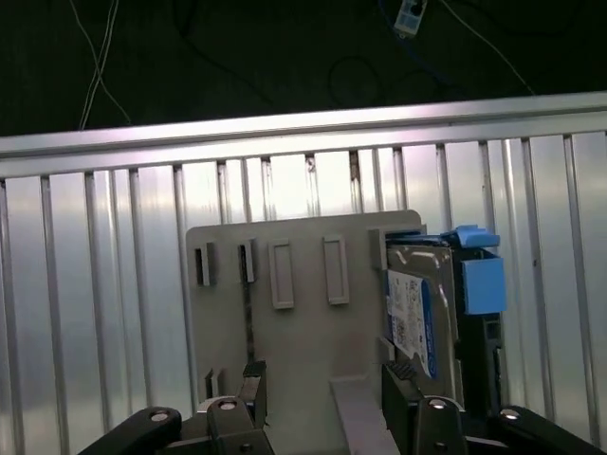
Camera distance of the grey holder at (x=303, y=323)?
13.0 in.
Tell me the distance from the viewpoint to the upright disk at (x=417, y=307).
9.3 in.
Between the surface at (x=472, y=332) and the surface at (x=81, y=111), which is at greater depth?
The surface at (x=81, y=111).
Please identify which of the surface at (x=337, y=85) and the surface at (x=229, y=127) is nearest the camera.
The surface at (x=229, y=127).
Are the camera and the surface at (x=473, y=377) separated by more than 15 in?
No.
